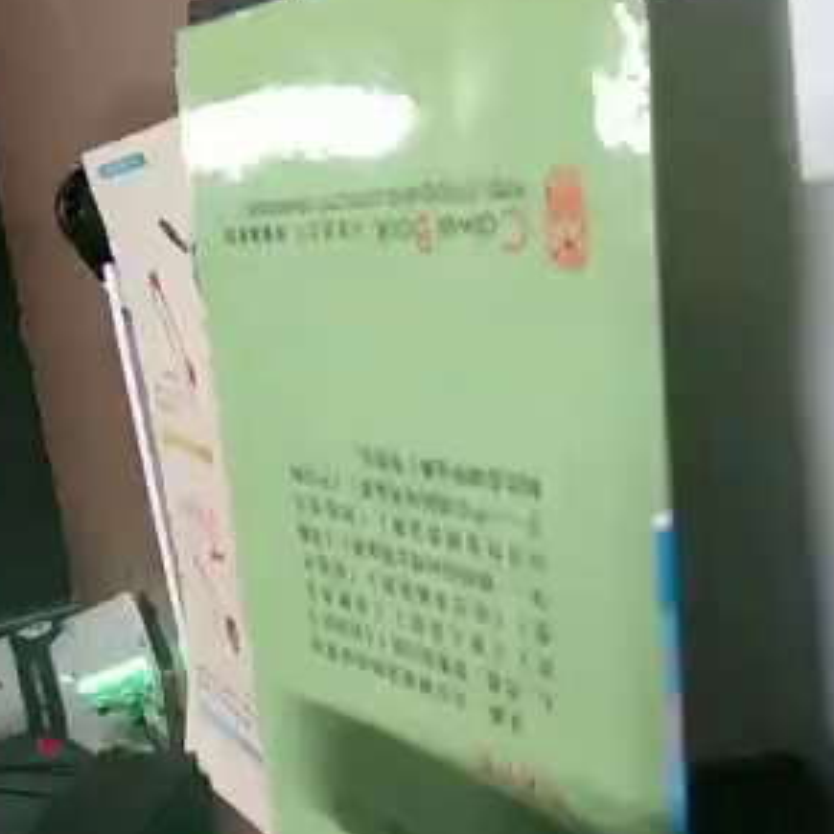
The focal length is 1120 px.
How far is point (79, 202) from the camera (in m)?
0.432
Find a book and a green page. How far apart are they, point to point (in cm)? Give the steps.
Book: pixel (139, 185), depth: about 35.4 cm
Green page: pixel (418, 142), depth: about 13.3 cm
Offset in the image plane: about 11.8 cm
Depth offset = 35.4 - 13.3 = 22.1 cm
Straight-line distance = sqrt(offset in the image plane^2 + depth offset^2) = sqrt(11.8^2 + 22.1^2) = 25.1 cm
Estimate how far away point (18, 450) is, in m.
1.814
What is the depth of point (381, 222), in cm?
14.0
